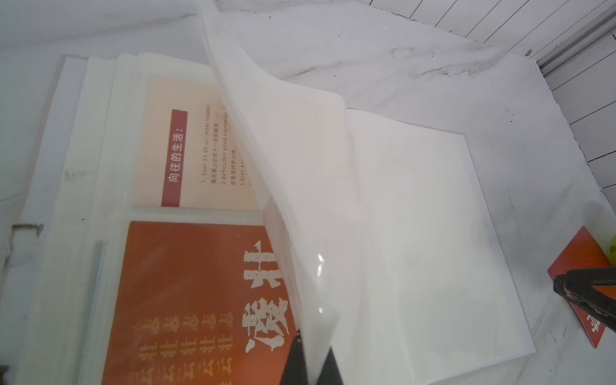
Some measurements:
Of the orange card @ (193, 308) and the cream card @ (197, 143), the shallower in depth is the orange card.
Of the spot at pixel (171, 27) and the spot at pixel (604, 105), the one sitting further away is the spot at pixel (604, 105).
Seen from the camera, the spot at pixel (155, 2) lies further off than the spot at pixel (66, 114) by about 6cm.
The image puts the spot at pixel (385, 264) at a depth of 23cm.
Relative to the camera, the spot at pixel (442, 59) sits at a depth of 40cm.
